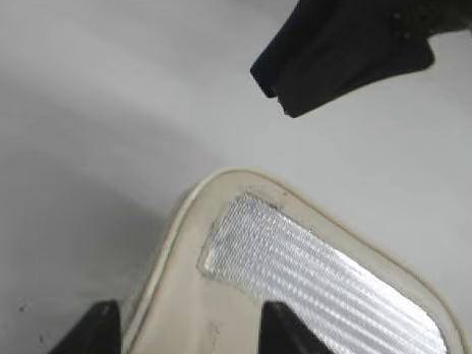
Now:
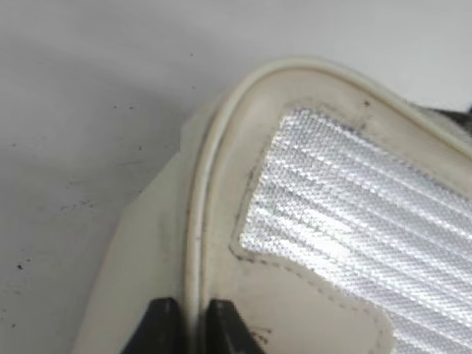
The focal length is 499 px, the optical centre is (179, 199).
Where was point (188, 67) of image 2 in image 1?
[170, 191]
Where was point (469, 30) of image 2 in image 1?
[383, 184]
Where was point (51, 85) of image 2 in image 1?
[70, 194]
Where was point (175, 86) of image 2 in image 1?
[159, 203]
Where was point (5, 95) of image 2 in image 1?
[37, 198]
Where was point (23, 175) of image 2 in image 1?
[41, 252]
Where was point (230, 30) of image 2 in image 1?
[202, 169]
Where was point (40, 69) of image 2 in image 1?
[64, 183]
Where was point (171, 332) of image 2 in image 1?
on the gripper
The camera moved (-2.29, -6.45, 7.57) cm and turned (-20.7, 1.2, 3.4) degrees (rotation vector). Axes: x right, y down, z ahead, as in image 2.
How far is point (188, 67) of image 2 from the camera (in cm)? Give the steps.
Match in image 1: (170, 191)
Lens distortion: small
Without the rotation = (170, 191) rotated by (20.7, -1.2, -3.4) degrees = (152, 2)
Shift in y = 2 - 67 = -65 px
Pixels from centre = 2 - 199 = -197 px
Depth = (focal length · move down - pixels from centre · move ahead) / shift = (499 · (-6.45) - (-197) · 7.57) / (-65) = (-3218.55 - (-1491.29)) / (-65) = -1727.26 / (-65) = 26.6 cm
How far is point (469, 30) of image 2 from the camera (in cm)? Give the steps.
Match in image 1: (383, 184)
Lens distortion: small
Without the rotation = (383, 184) rotated by (20.7, -1.2, -3.4) degrees = (381, -19)
Shift in x = 381 - 469 = -88 px
Pixels from centre = 381 - 179 = 202 px
Depth = (focal length · move right - pixels from centre · move ahead) / shift = (499 · (-2.29) - 202 · 7.57) / (-88) = (-1142.71 - 1529.14) / (-88) = -2671.85 / (-88) = 30.4 cm
